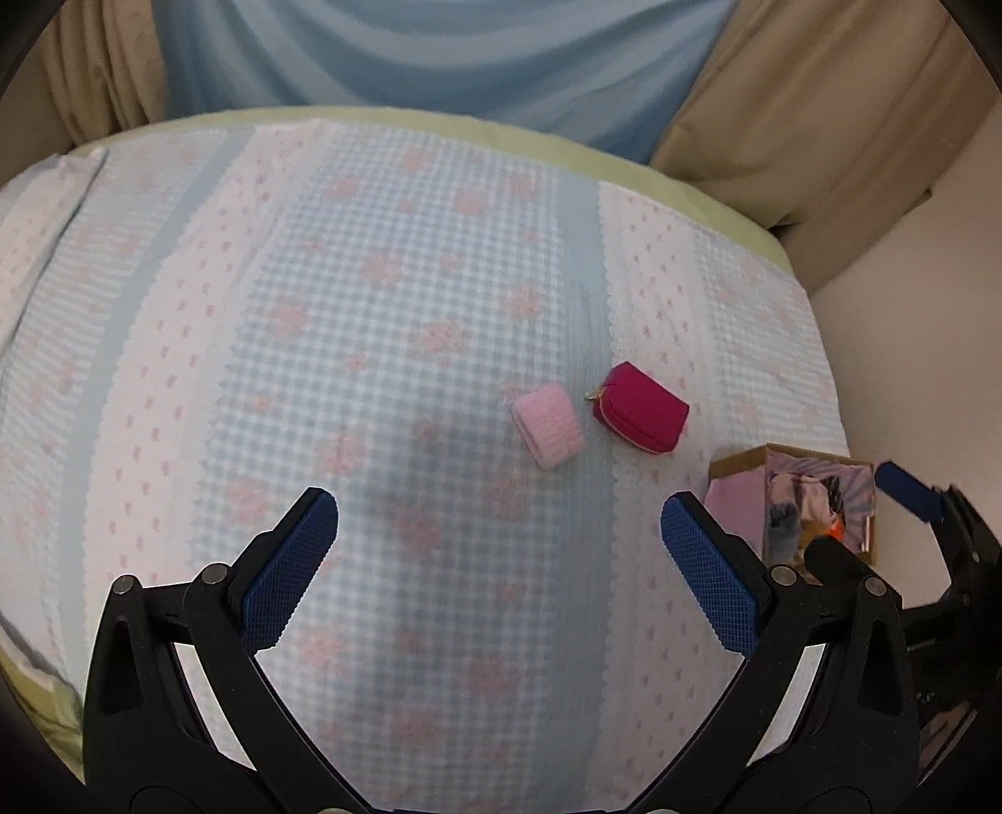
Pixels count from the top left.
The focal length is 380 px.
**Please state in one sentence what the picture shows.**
The picture shows a robotic gripper above a patterned fabric surface on which two small pink items rest, with an open box of assorted items to the right.

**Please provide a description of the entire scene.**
Two black gripper fingers with blue textured pads extend over a surface covered with a pale blue and pink patterned fabric. A small pink fuzzy item and a dark pink zippered item lie on the fabric, and an open box holding assorted items stands at the right. Blue and beige draped fabrics hang in the background.

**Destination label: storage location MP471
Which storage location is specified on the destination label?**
Location MP471

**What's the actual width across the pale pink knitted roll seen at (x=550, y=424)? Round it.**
6 cm

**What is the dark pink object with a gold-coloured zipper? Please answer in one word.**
Pouch

